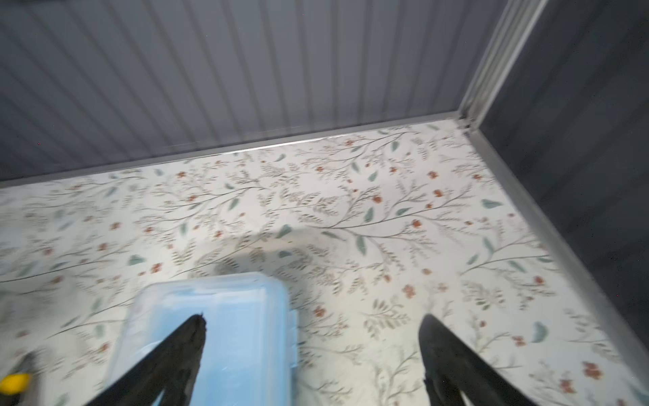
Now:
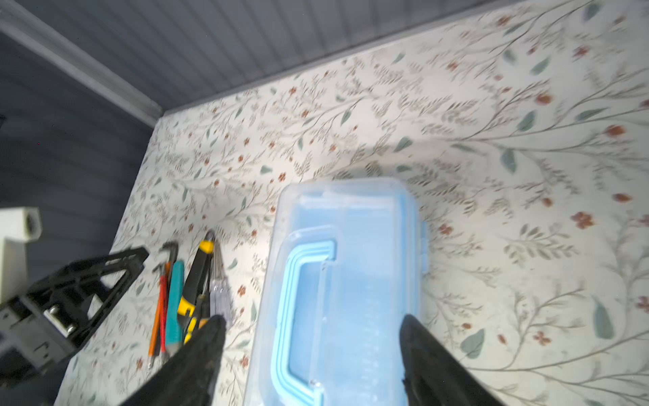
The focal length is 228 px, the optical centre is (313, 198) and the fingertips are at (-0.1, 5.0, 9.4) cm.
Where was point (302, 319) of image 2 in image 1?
out of view
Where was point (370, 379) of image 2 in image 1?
out of view
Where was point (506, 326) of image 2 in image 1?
[372, 404]
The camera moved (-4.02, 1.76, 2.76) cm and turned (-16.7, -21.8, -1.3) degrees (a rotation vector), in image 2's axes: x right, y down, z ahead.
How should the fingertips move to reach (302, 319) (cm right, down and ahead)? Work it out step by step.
Same point in image 1: out of view, so can't triangulate
Depth by eye ≈ 20.7 cm
Right of the camera ≈ -1.0 cm
Down from the camera ≈ 10.3 cm
From the fingertips = (right, down, depth) − fingertips = (-1.0, 10.3, 20.7) − (-0.1, 5.0, 9.4) = (-0.9, 5.3, 11.3) cm
Between the fingers? no
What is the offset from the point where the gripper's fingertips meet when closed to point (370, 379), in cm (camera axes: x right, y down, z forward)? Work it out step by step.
Same point in image 1: out of view, so can't triangulate
Depth by eye ≈ 17.0 cm
Right of the camera ≈ 4.3 cm
Down from the camera ≈ 12.7 cm
From the fingertips = (right, down, depth) − fingertips = (4.3, 12.7, 17.0) − (-0.1, 5.0, 9.4) = (4.4, 7.7, 7.6) cm
Between the fingers? no
